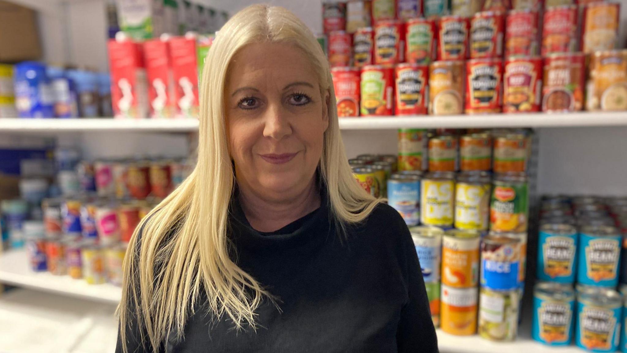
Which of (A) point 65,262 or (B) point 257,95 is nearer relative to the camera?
(B) point 257,95

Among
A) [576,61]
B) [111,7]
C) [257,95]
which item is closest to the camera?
[257,95]

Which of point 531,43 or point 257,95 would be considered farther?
point 531,43

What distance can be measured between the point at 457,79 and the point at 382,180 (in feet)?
1.18

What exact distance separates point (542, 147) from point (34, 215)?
225 cm

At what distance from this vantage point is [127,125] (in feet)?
4.61

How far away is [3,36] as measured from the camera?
6.28ft

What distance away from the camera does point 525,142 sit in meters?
1.29

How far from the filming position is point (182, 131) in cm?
200

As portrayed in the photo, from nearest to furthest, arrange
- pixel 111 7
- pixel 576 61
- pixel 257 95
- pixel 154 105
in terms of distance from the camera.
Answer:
1. pixel 257 95
2. pixel 576 61
3. pixel 154 105
4. pixel 111 7

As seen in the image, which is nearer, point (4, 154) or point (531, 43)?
point (531, 43)

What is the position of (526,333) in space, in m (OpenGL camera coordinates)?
(0.64, -0.47, -1.27)

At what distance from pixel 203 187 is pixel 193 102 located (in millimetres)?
695

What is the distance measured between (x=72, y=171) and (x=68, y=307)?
65cm

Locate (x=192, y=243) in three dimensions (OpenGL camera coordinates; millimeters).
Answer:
(-238, -131, -836)

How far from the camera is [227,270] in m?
0.82

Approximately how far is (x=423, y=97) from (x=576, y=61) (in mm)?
393

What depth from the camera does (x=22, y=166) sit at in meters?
2.18

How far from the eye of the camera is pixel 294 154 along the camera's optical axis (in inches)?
30.3

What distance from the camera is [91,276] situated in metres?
1.65

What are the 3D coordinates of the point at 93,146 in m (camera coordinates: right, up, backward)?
(-1.18, 0.16, -2.28)

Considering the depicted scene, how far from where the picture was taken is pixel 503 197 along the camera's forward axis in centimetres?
120

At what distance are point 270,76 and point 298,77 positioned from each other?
51 millimetres
